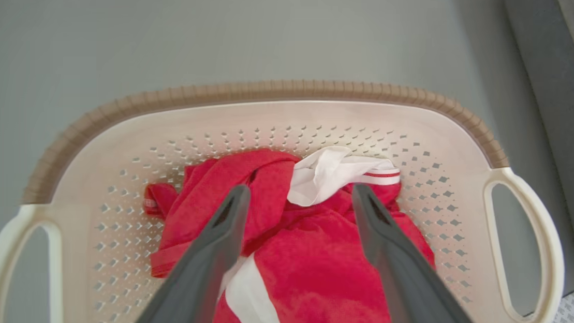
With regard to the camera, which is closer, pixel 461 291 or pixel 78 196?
pixel 78 196

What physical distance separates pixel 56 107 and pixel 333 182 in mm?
318

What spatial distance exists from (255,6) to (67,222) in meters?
0.338

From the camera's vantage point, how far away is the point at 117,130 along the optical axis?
6.33 inches

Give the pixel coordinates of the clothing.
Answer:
[321, 269]

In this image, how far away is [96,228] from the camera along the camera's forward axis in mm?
177

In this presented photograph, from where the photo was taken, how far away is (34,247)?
25.3 cm

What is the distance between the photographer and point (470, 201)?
0.599ft

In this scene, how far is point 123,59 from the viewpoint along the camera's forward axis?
0.309 m

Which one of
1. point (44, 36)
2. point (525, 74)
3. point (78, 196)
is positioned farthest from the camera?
point (525, 74)

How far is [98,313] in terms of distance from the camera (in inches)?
6.76

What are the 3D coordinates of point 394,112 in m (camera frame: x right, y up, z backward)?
(0.083, 0.038, -0.193)

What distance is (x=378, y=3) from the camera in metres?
0.397

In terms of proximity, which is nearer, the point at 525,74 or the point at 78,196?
the point at 78,196

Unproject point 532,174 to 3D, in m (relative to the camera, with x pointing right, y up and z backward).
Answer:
(0.354, -0.018, -0.339)

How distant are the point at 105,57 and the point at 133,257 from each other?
242 mm

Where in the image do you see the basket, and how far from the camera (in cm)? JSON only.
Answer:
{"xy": [274, 92], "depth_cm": 17.4}

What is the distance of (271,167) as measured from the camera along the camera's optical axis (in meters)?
0.203

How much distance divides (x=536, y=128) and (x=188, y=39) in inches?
19.96
